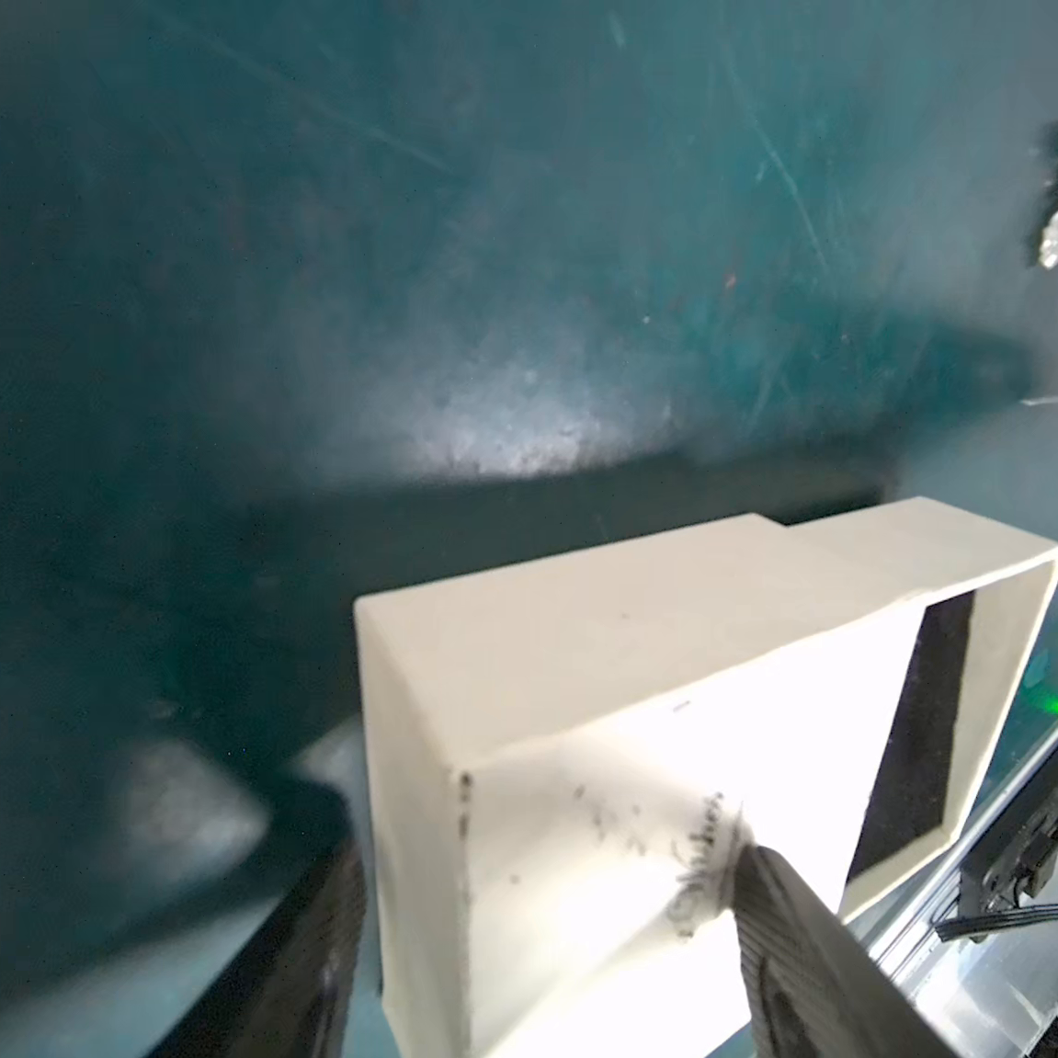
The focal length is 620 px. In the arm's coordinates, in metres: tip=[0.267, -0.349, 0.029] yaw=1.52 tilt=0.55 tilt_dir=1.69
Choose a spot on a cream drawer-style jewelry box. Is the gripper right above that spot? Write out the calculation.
Cream drawer-style jewelry box: at (632, 717)
Where the gripper would land: (554, 890)
Error right in the image ≈ 0.004 m
Error up in the image ≈ 0.036 m
Image right, in the arm's axes = (cos(yaw), sin(yaw)) = (cos(1.52), sin(1.52)) = (0.051, 0.999)
Image up, in the arm's axes = (-sin(yaw), cos(yaw)) = (-0.999, 0.051)
Move = error right × image right + error up × image up = 0.004 × (0.051, 0.999) + 0.036 × (-0.999, 0.051) = (-0.036, 0.006) m
New position = tip + move = (0.267, -0.349) + (-0.036, 0.006) = (0.231, -0.343) m
Length of the move = √((-0.036)² + 0.006²) = 0.036 m
Lined up (within 0.02 m)? 0.036 ≥ 0.02, so no
